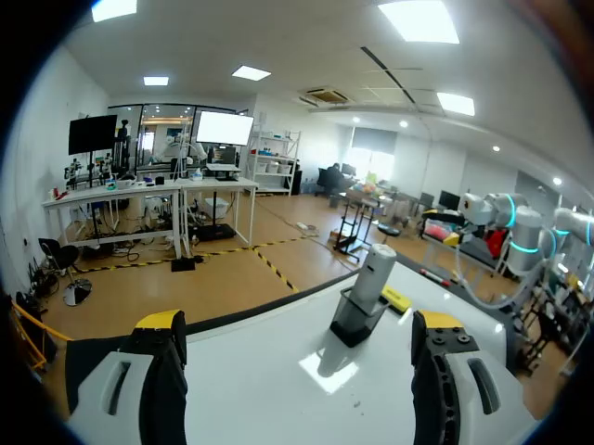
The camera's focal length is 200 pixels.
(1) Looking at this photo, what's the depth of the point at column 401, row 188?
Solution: Approx. 4.40 m.
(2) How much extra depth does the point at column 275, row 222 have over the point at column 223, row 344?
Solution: Approx. 2.86 m.
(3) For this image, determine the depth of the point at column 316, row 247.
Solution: Approx. 2.53 m.
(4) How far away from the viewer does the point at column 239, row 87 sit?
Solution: Approx. 3.47 m.
